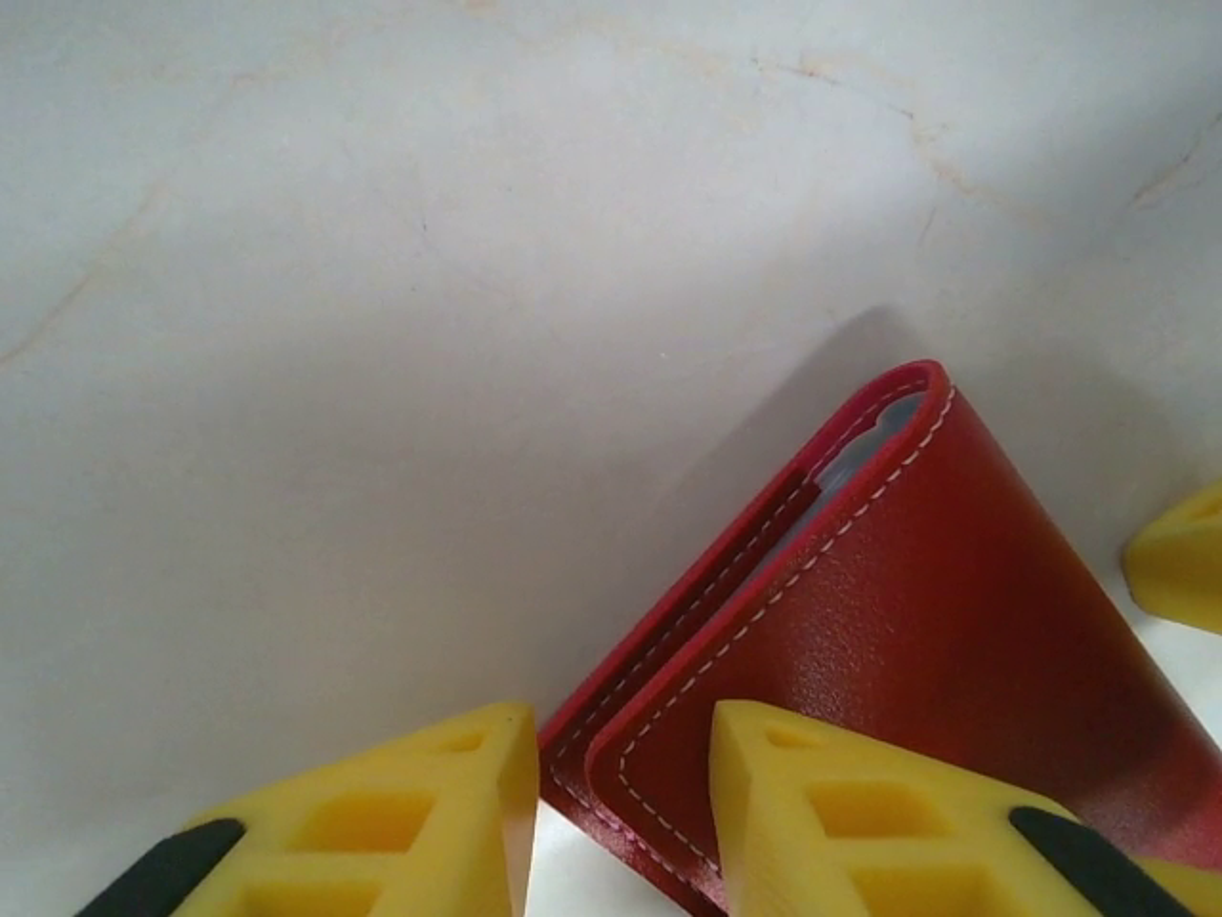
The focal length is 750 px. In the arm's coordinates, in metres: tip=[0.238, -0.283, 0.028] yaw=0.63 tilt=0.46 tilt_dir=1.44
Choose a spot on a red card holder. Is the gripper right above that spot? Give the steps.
Red card holder: at (909, 606)
Going straight down, the gripper lands at: (624, 736)
Error right in the image ≈ 0.036 m
Error up in the image ≈ 0.015 m
Image right, in the arm's axes = (cos(yaw), sin(yaw)) = (cos(0.63), sin(0.63)) = (0.808, 0.589)
Image up, in the arm's axes = (-sin(yaw), cos(yaw)) = (-0.589, 0.808)
Move = error right × image right + error up × image up = 0.036 × (0.808, 0.589) + 0.015 × (-0.589, 0.808) = (0.020, 0.033) m
New position = tip + move = (0.238, -0.283) + (0.020, 0.033) = (0.258, -0.250) m
Distance to move = √(0.020² + 0.033²) = 0.039 m
Lined up (within 0.02 m)? 0.039 ≥ 0.02, so no
